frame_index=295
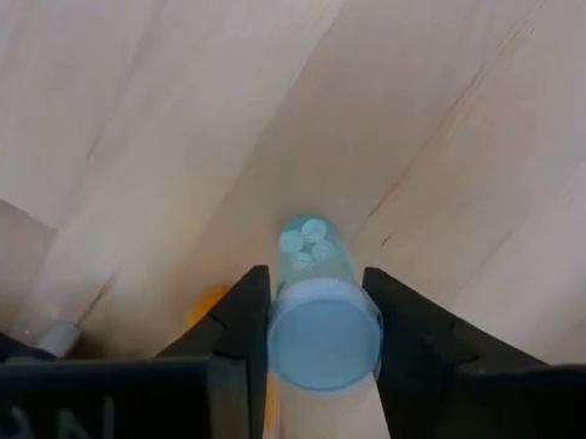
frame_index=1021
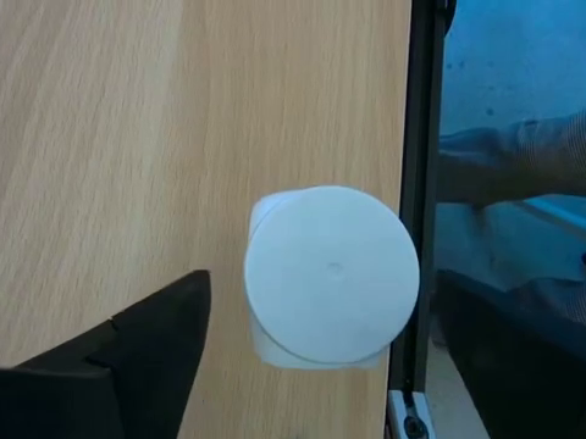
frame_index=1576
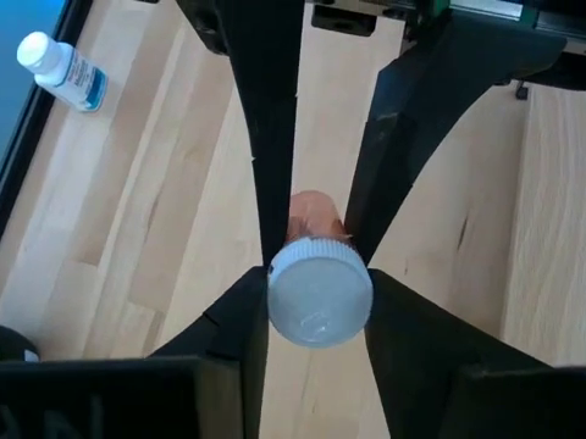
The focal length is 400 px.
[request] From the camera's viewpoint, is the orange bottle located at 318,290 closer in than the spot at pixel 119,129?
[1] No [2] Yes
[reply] 2
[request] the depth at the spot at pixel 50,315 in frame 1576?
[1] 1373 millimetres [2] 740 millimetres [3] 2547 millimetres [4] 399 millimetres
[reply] 4
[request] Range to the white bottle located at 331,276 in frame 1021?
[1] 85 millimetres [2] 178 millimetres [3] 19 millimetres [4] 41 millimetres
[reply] 1
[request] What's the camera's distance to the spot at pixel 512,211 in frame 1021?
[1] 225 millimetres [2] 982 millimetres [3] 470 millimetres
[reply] 2
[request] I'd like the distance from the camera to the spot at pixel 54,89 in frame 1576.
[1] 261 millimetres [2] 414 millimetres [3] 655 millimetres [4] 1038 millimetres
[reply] 2
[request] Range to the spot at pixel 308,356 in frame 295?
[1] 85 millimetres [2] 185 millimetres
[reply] 1
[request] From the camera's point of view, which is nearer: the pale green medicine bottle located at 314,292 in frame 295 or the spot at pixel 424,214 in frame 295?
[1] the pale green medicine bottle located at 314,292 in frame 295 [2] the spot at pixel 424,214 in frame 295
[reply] 1
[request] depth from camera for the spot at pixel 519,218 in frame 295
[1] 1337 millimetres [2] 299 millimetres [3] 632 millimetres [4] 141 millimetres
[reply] 4
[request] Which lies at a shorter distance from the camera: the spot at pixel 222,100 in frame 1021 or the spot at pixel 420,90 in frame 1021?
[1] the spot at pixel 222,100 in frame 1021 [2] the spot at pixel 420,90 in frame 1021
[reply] 1
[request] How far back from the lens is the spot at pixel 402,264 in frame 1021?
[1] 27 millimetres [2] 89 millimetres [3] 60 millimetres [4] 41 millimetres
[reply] 2
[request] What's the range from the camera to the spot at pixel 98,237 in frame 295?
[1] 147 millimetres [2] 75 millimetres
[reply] 1
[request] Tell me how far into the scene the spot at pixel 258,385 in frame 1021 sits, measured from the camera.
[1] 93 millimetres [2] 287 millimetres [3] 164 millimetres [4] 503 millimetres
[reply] 3
